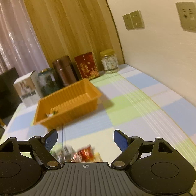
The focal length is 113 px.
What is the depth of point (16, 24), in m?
1.065
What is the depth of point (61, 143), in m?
0.357
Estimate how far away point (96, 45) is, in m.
0.674
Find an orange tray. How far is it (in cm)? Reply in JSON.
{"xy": [43, 120], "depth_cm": 38.1}
